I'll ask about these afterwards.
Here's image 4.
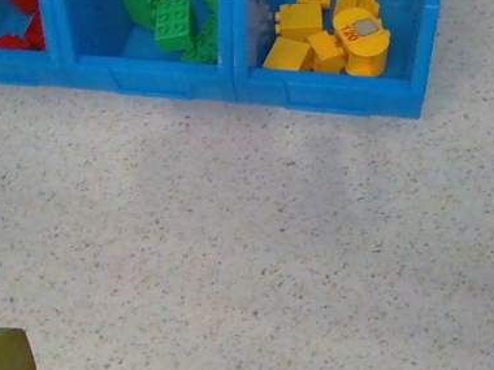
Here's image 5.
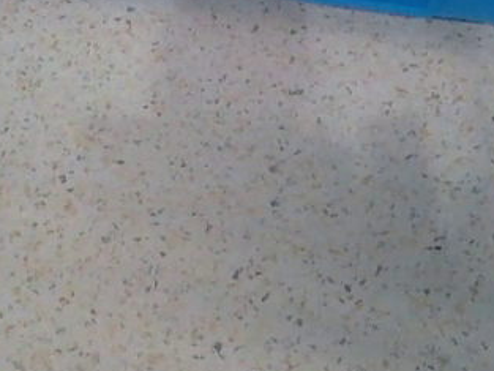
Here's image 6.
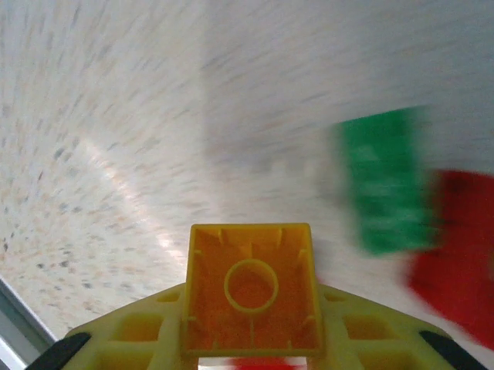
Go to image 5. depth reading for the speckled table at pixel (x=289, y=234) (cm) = 27.5
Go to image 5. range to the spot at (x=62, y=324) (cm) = 27.0
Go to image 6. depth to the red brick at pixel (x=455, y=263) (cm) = 12.4
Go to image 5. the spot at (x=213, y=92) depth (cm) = 31.3
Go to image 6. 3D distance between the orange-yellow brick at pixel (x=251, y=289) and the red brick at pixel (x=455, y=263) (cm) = 9.6
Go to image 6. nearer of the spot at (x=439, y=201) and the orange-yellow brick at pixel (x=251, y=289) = orange-yellow brick at pixel (x=251, y=289)
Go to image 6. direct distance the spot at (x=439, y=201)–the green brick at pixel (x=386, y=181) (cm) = 3.4
